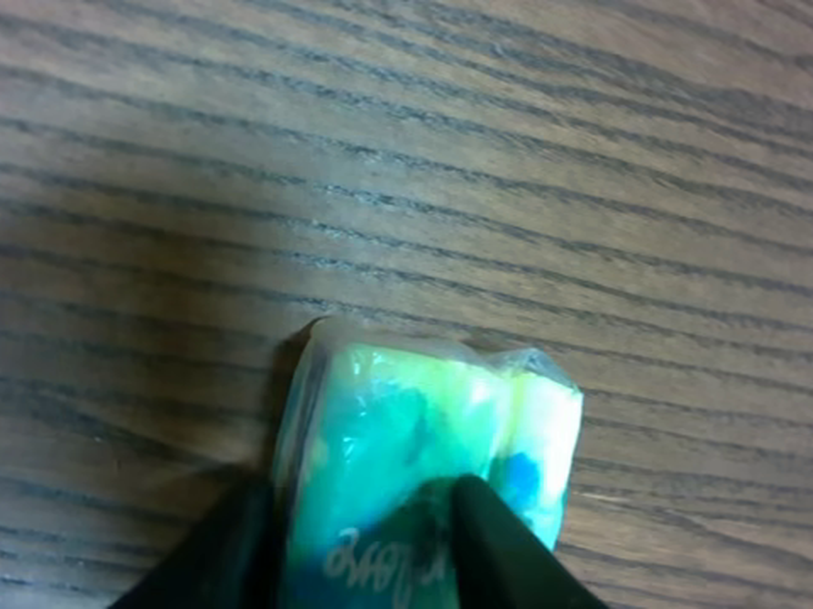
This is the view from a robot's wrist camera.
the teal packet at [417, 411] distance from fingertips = 0.023 m
